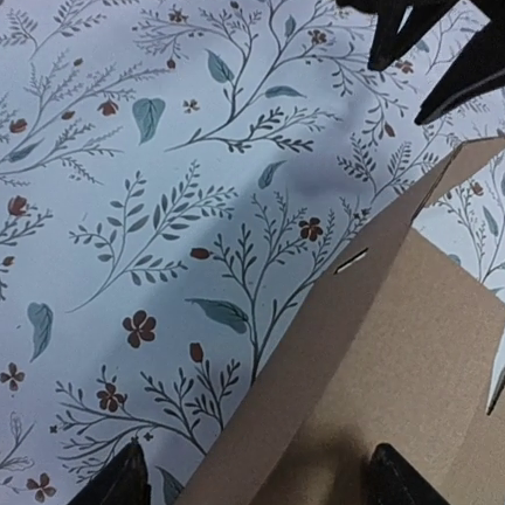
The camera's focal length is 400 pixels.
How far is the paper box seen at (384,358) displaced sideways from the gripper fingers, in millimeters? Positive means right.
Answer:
35
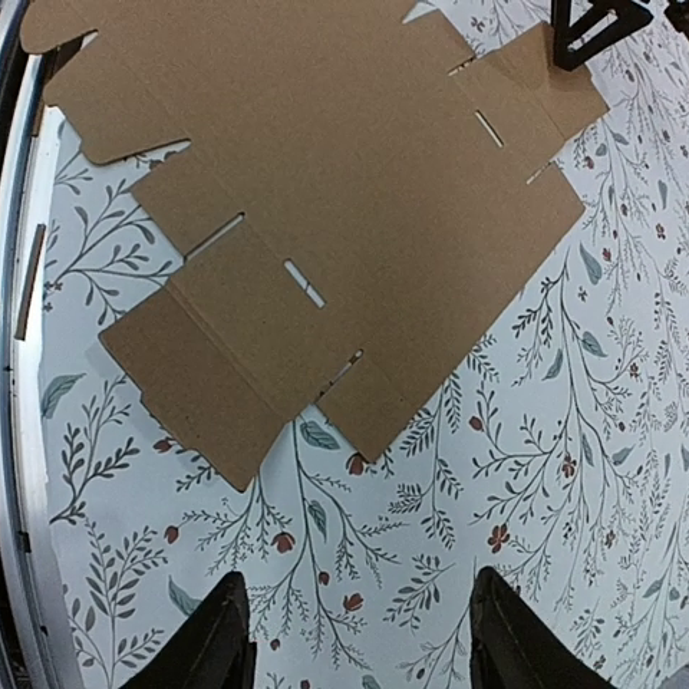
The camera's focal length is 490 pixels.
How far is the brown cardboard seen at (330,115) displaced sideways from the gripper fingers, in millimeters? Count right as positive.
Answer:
-13
